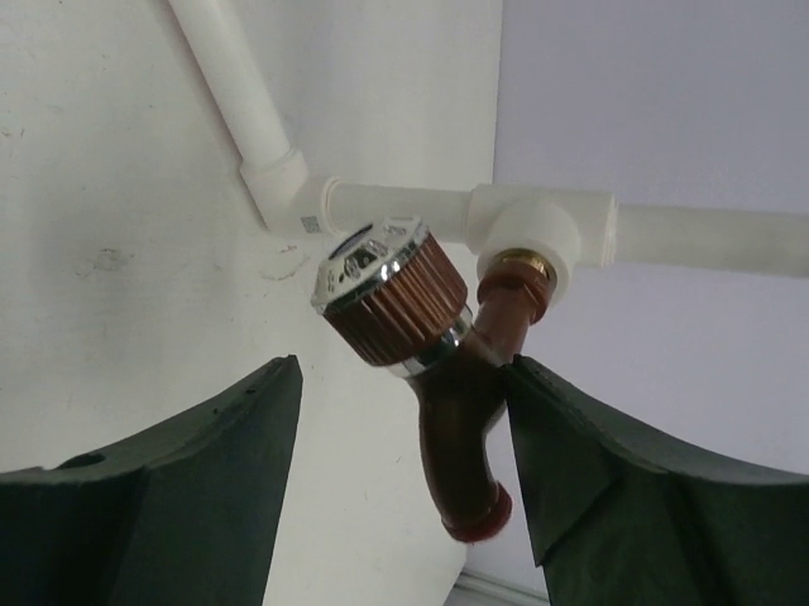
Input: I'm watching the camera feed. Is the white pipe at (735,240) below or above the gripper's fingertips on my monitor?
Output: above
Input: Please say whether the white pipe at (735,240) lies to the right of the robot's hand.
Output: yes
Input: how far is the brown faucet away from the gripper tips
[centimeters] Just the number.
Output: 2.7
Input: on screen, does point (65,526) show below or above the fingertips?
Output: below
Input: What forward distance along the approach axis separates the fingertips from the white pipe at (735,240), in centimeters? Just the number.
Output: 5.7
